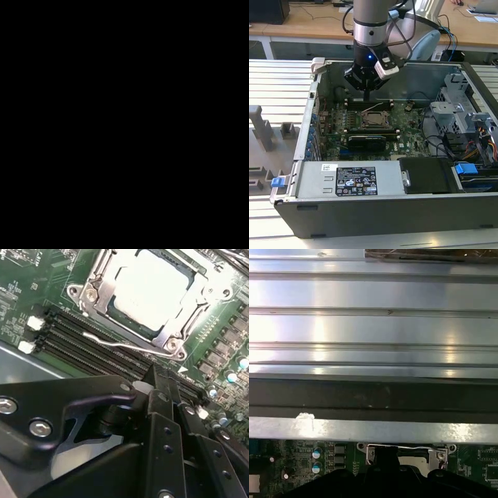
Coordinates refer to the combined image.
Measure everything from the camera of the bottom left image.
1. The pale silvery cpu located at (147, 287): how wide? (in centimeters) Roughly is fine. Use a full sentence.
The pale silvery cpu located at (147, 287) is approximately 5 cm in width.
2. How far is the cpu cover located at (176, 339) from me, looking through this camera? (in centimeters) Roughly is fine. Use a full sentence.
Seen from the camera, the cpu cover located at (176, 339) lies at a depth of 19 cm.
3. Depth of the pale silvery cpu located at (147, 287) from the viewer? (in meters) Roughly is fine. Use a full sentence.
The depth of the pale silvery cpu located at (147, 287) is 0.17 m.
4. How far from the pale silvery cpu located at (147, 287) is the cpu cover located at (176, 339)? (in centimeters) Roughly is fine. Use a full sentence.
The Euclidean distance from the cpu cover located at (176, 339) to the pale silvery cpu located at (147, 287) measures 4 cm.
